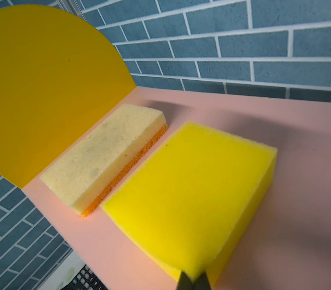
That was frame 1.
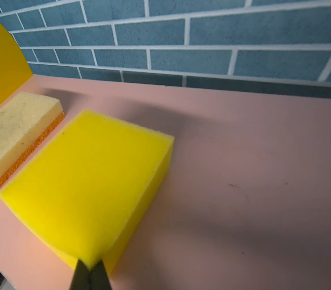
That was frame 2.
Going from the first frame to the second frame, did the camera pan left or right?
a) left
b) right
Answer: b
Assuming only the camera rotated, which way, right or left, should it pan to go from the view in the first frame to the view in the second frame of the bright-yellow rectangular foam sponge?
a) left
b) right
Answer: b
